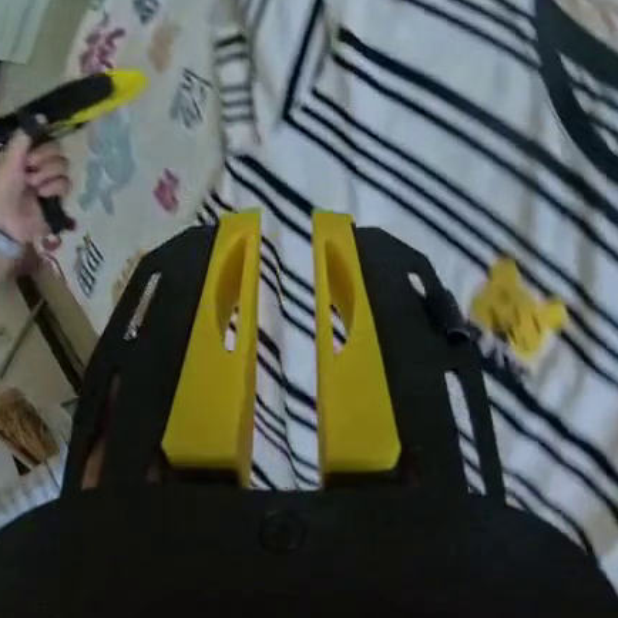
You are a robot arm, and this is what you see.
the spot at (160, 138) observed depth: 44.2 centimeters
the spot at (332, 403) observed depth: 7.2 centimeters
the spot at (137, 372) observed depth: 7.3 centimeters
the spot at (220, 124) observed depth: 38.7 centimeters
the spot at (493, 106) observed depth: 24.0 centimeters
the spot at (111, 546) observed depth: 4.7 centimeters
